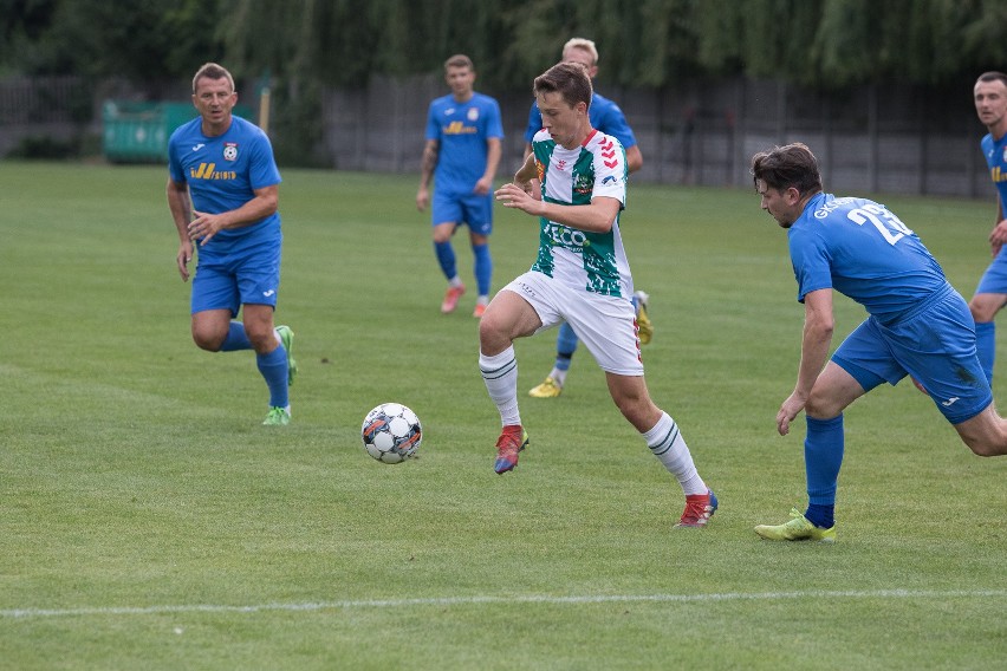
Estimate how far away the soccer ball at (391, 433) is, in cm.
1606.2
